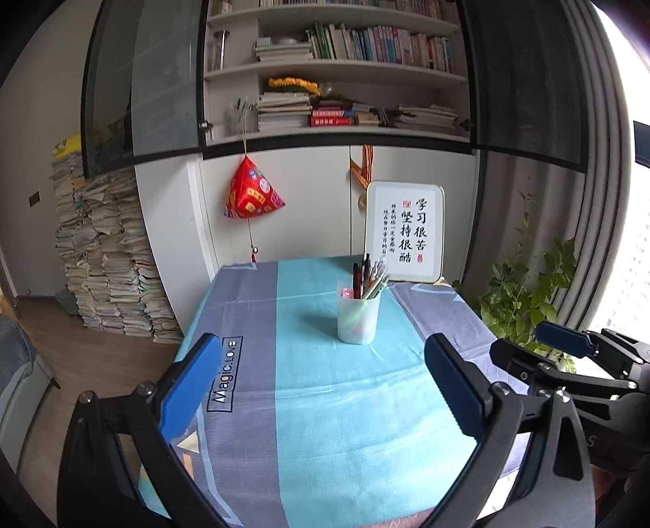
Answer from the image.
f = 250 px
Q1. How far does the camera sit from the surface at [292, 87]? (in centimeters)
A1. 74.6 cm

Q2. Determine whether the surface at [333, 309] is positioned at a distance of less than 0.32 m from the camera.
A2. no

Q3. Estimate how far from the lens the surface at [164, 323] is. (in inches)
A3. 40.8 in

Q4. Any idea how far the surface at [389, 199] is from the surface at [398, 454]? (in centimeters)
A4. 52.6 cm

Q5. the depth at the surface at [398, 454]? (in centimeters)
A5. 22.6 cm

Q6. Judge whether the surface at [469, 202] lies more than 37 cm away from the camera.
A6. yes

